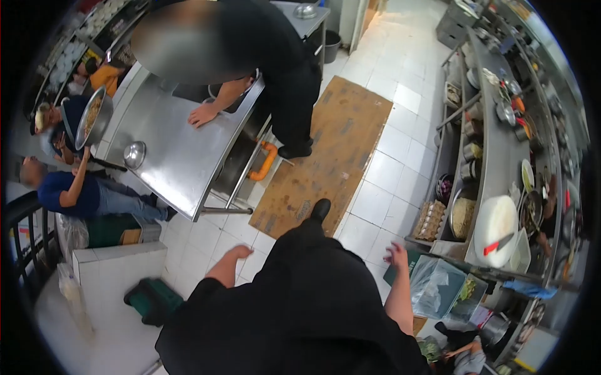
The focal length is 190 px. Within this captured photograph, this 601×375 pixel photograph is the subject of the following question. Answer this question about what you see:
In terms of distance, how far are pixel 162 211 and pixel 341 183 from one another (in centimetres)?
147.1

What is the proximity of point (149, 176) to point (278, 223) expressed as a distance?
970 mm

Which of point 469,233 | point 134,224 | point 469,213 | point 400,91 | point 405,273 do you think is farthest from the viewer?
point 400,91

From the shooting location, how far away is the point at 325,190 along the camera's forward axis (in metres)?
1.48

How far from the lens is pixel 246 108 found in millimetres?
749

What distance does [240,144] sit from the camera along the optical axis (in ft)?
3.63

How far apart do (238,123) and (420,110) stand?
5.604 ft

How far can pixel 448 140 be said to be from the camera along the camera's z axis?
131.2 cm

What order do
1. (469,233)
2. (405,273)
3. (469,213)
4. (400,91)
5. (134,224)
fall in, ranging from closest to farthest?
(405,273) → (469,233) → (469,213) → (134,224) → (400,91)

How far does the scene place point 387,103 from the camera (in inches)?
60.04

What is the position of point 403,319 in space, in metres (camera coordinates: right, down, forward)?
(0.275, 0.346, 0.385)

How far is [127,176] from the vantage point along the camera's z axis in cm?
129.6

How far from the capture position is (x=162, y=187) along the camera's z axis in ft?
2.40

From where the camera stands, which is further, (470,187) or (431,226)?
(431,226)

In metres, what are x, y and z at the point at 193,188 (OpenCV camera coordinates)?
(-0.458, -0.015, 0.729)

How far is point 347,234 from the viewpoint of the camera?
1447 mm

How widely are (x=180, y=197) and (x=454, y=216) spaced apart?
1379mm

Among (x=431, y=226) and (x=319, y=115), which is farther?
(x=319, y=115)

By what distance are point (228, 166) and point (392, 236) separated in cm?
132.7

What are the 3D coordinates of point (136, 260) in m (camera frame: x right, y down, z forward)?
(-1.273, 0.527, 1.008)

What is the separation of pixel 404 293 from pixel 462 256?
0.55 meters

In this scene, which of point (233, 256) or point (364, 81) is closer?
point (233, 256)

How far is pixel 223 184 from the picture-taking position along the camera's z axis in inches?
48.94
